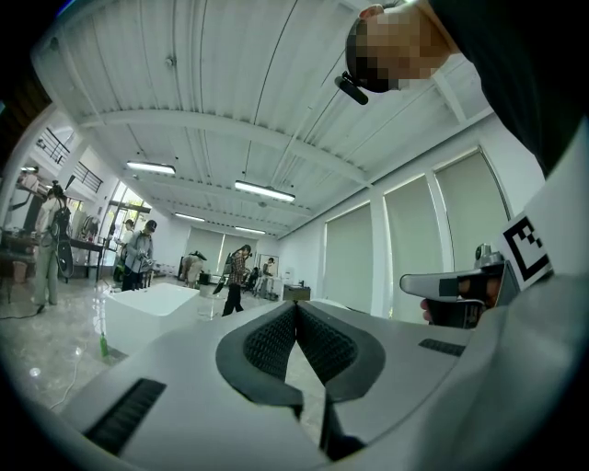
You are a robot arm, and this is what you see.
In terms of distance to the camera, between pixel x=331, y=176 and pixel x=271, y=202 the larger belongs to pixel x=271, y=202.
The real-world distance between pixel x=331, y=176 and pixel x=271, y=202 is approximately 5.7 ft.
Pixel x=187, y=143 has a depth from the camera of 5.9 ft.
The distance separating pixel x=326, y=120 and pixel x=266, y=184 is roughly 6.1 ft.
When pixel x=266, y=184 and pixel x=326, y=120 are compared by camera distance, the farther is pixel x=266, y=184.
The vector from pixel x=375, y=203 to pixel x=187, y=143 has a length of 11.5 ft.
